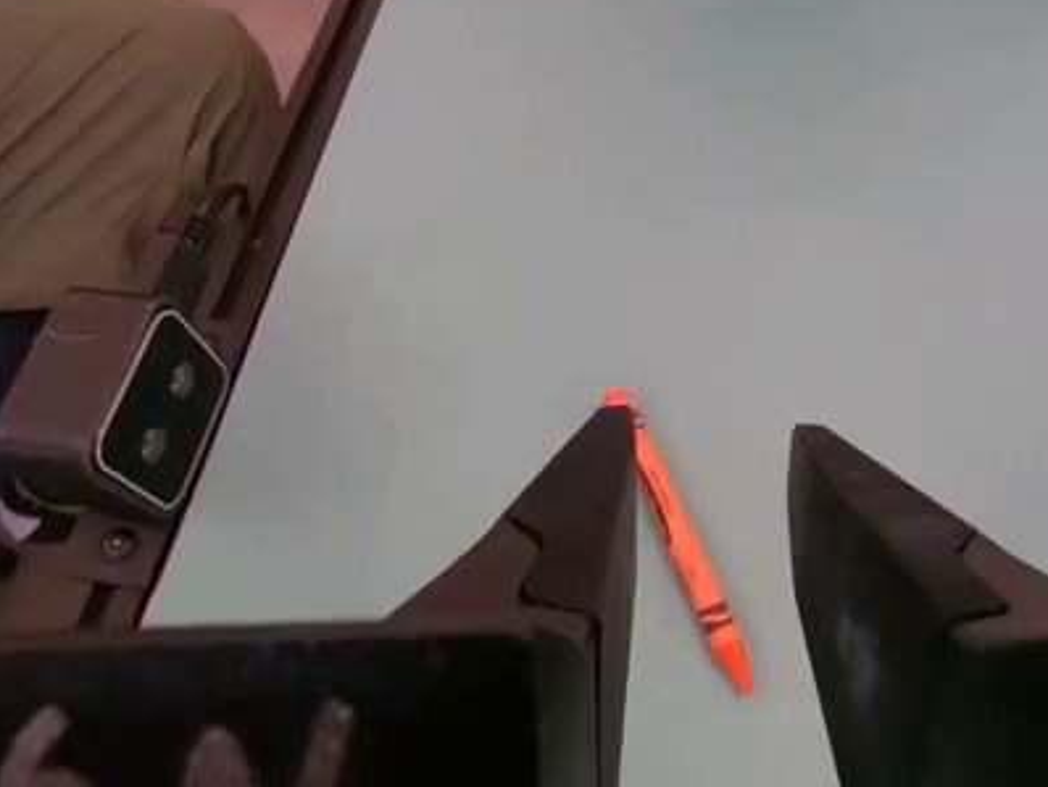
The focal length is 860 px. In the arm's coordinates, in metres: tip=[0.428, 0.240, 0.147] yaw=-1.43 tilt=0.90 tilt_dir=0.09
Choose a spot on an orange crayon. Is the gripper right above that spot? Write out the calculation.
Orange crayon: pixel (680, 548)
Going straight down, the gripper lands at: (643, 652)
Gap right in the image ≈ 0.010 m
Gap up in the image ≈ 0.026 m
Image right, in the arm's axes = (cos(yaw), sin(yaw)) = (cos(-1.43), sin(-1.43)) = (0.140, -0.990)
Image up, in the arm's axes = (-sin(yaw), cos(yaw)) = (0.990, 0.140)
Move = gap right × image right + gap up × image up = 0.010 × (0.140, -0.990) + 0.026 × (0.990, 0.140) = (0.027, -0.006) m
New position = tip + move = (0.428, 0.240) + (0.027, -0.006) = (0.455, 0.234) m
Distance to move = √(0.027² + (-0.006)²) = 0.028 m
Lined up (within 0.02 m)? 0.028 ≥ 0.02, so no
